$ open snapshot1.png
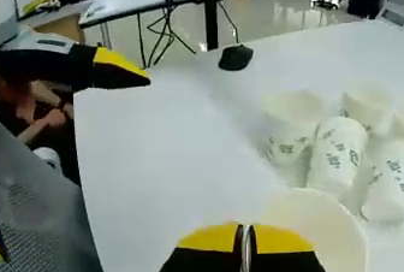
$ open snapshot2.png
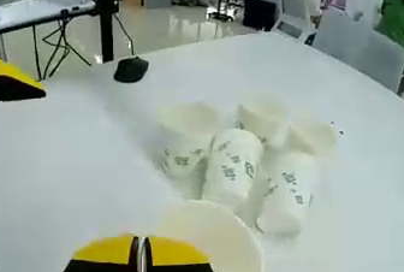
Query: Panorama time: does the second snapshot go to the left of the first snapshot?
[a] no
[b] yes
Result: [a]
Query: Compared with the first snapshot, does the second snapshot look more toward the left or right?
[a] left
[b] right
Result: [b]
